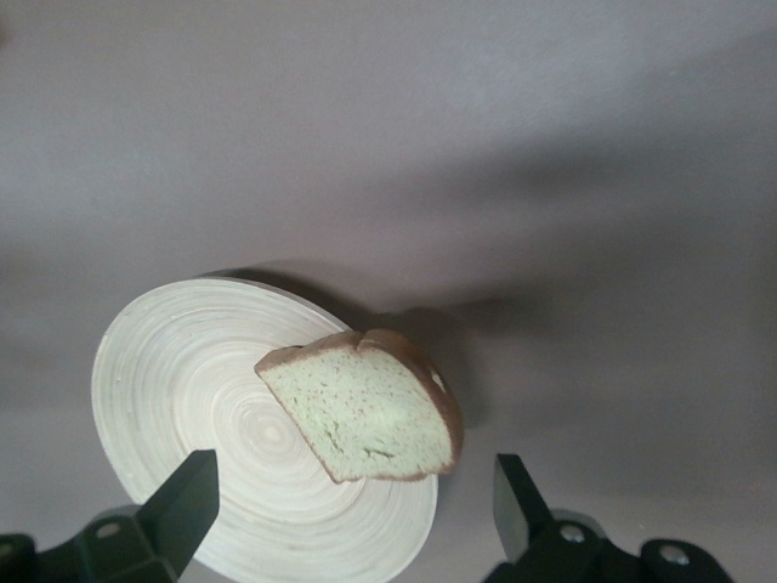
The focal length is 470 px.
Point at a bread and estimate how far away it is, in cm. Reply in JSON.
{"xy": [370, 406], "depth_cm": 30.7}
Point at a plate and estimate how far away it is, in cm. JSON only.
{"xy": [176, 388], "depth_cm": 40.8}
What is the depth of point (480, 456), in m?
0.364
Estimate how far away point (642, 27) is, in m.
0.245
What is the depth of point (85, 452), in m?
0.500
